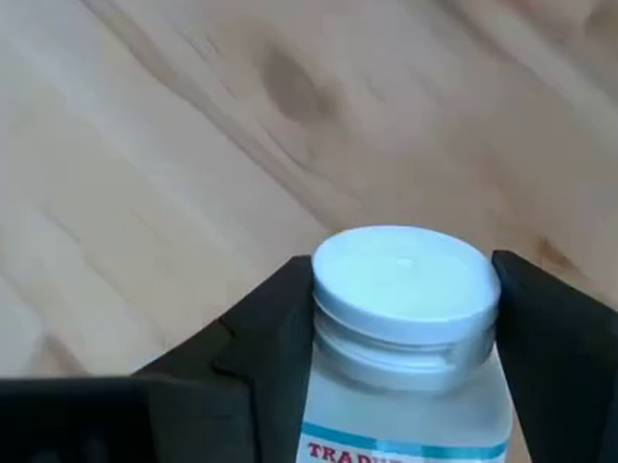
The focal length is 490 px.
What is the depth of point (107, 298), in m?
0.208
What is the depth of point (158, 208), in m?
0.196
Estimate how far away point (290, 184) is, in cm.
18.0
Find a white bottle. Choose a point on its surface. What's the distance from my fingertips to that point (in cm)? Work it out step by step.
Where the fingertips would meet: pixel (406, 275), depth ≈ 10.9 cm
White bottle: pixel (410, 404), depth ≈ 9.1 cm
Ahead = object depth − fingertip depth = 9.1 − 10.9 = -1.8 cm
Right of the fingertips ≈ -0.1 cm
Down from the fingertips ≈ 2.1 cm
Total distance = √(ahead² + right² + down²) = √((-1.8)² + (-0.1)² + 2.1²) = 2.8 cm
